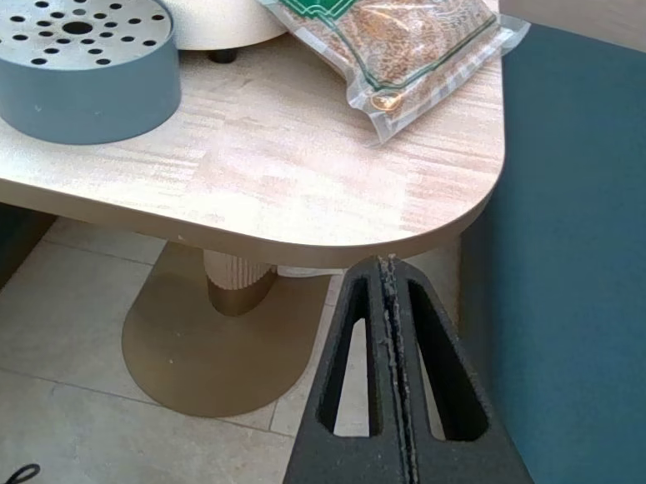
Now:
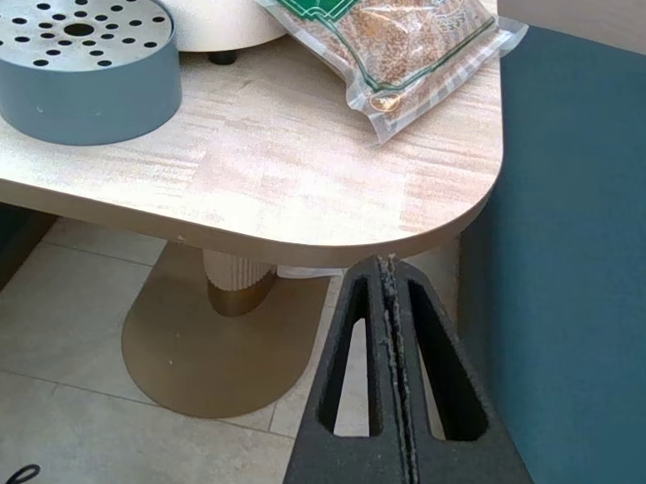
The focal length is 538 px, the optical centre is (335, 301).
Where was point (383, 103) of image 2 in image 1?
[384, 102]
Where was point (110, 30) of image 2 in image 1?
[109, 28]
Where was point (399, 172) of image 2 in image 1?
[400, 172]
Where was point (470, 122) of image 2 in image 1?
[472, 120]
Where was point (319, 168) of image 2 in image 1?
[320, 168]
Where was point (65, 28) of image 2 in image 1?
[63, 26]
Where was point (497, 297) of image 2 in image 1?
[498, 297]
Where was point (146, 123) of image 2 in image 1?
[144, 122]
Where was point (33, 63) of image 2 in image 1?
[31, 62]
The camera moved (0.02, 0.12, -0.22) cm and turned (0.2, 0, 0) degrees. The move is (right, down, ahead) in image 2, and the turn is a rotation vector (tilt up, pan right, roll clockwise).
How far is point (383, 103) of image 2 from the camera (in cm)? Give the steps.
Same point in image 1: (384, 102)
Lens distortion: small
Corrected for the turn = (384, 102) rotated by (-0.2, 0, 0) degrees = (384, 104)
Shift in x = 384 − 383 = 1 px, too small to triangulate
Depth ≈ 36.5 cm
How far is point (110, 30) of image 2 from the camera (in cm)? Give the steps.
Same point in image 1: (109, 28)
Lens distortion: small
Corrected for the turn = (109, 28) rotated by (-0.2, 0, 0) degrees = (109, 30)
Shift in x = 109 − 110 = -1 px, too small to triangulate
Depth ≈ 34.0 cm
